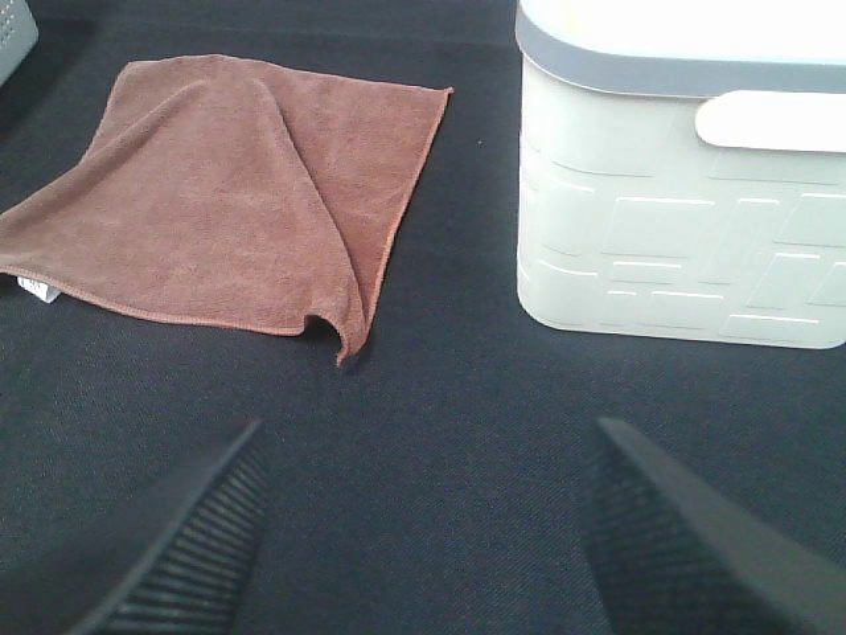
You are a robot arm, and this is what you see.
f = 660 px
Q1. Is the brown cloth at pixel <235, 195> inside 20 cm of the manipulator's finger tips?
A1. Nope

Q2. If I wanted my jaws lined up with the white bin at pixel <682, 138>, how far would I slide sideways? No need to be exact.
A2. Right 12 cm

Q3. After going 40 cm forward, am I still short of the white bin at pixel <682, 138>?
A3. Nope

